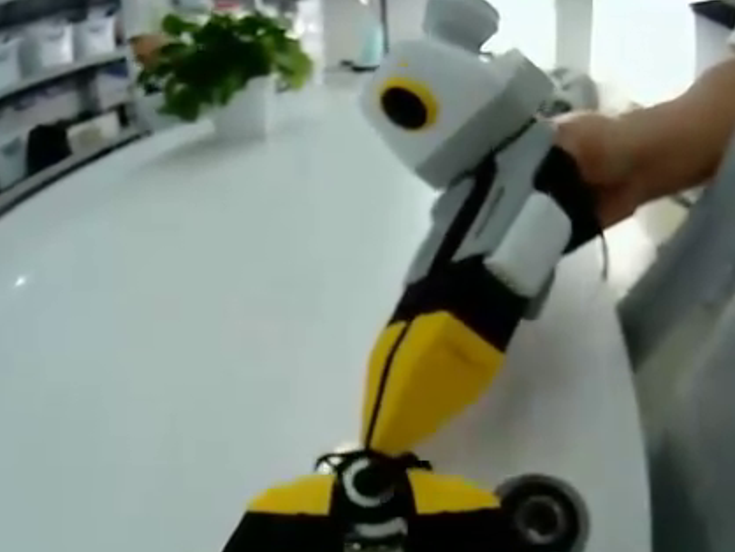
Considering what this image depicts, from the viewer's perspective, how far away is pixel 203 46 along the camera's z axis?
0.562 m

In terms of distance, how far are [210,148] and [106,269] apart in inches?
18.46

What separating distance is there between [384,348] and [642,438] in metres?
0.138

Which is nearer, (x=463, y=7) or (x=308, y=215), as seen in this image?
(x=463, y=7)

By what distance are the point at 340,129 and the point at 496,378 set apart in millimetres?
646

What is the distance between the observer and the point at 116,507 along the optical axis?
0.377 ft

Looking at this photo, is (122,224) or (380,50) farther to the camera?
(380,50)

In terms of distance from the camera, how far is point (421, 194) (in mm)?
385

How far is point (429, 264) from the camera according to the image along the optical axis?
15.4 centimetres

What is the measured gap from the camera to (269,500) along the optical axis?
7.9 centimetres

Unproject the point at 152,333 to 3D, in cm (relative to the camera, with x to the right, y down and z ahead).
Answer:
(-14.3, 3.6, 21.7)

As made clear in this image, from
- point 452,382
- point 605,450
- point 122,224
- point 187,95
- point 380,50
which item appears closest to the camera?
point 452,382

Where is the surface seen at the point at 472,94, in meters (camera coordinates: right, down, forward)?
(0.041, -0.072, 0.131)

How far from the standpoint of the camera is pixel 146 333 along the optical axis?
8.54 inches

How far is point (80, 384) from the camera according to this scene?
176 mm

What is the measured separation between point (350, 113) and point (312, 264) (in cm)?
73.8

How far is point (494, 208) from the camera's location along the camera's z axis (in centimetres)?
12.6

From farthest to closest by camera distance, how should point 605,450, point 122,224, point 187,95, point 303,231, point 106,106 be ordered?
point 106,106 > point 187,95 > point 122,224 > point 303,231 > point 605,450

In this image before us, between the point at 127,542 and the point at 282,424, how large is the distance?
0.094 m

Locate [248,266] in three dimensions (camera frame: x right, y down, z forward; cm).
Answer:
(-9.1, -0.8, 27.9)

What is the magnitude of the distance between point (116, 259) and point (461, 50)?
0.347 meters

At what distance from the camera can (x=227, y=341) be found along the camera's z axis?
20.7 cm

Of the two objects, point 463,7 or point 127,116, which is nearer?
point 463,7
